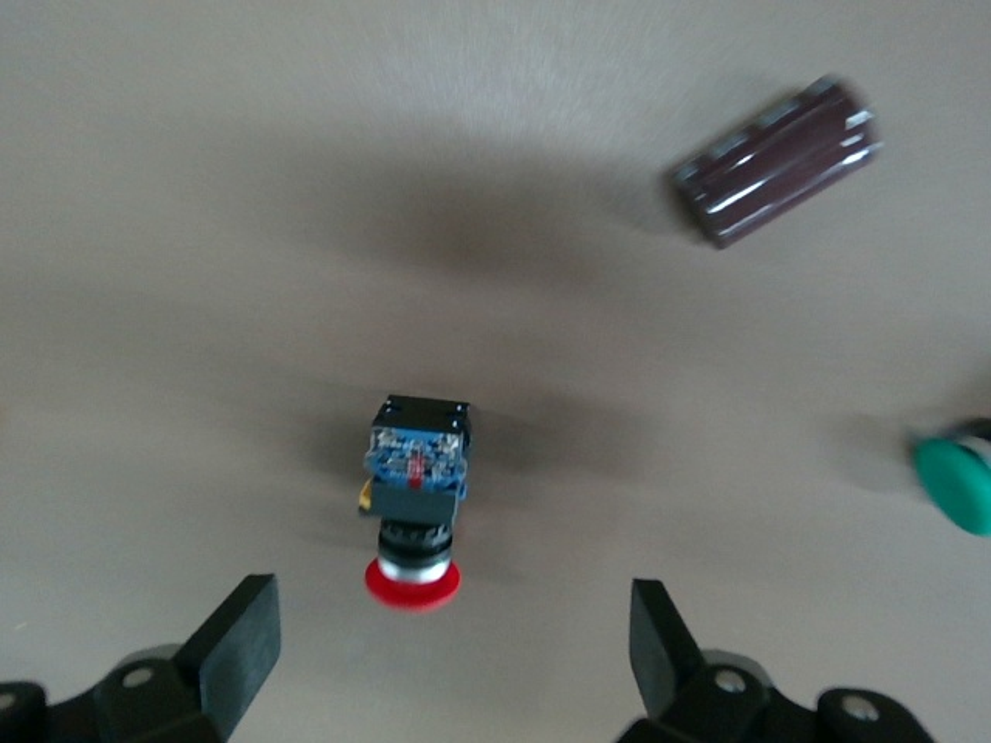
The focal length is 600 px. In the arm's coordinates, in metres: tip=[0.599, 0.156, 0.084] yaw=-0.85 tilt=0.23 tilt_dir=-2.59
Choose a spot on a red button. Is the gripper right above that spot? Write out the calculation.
Red button: at (415, 496)
Going straight down, the gripper lands at: (478, 448)
Offset right in the picture ≈ -0.021 m
Offset up in the picture ≈ -0.006 m
Picture right, in the arm's axes = (cos(yaw), sin(yaw)) = (cos(-0.85), sin(-0.85)) = (0.660, -0.751)
Picture up, in the arm's axes = (-sin(yaw), cos(yaw)) = (0.751, 0.660)
Move = offset right · picture right + offset up · picture up = -0.021 · (0.660, -0.751) + (-0.006) · (0.751, 0.660) = (-0.018, 0.012) m
Goal = tip + move = (0.599, 0.156) + (-0.018, 0.012) = (0.581, 0.168) m
Length of the move = √((-0.018)² + 0.012²) = 0.022 m
Lined up (within 0.02 m)? 0.022 ≥ 0.02, so no
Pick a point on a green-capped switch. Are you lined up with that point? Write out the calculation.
Green-capped switch: at (953, 482)
Going straight down, the gripper lands at: (478, 448)
Offset right in the picture ≈ 0.179 m
Offset up in the picture ≈ -0.004 m
Picture right, in the arm's axes = (cos(yaw), sin(yaw)) = (cos(-0.85), sin(-0.85)) = (0.660, -0.751)
Picture up, in the arm's axes = (-sin(yaw), cos(yaw)) = (0.751, 0.660)
Move = offset right · picture right + offset up · picture up = 0.179 · (0.660, -0.751) + (-0.004) · (0.751, 0.660) = (0.115, -0.137) m
Goal = tip + move = (0.599, 0.156) + (0.115, -0.137) = (0.714, 0.019) m
Length of the move = √(0.115² + (-0.137)²) = 0.179 m
Lined up (within 0.02 m)? 0.179 ≥ 0.02, so no
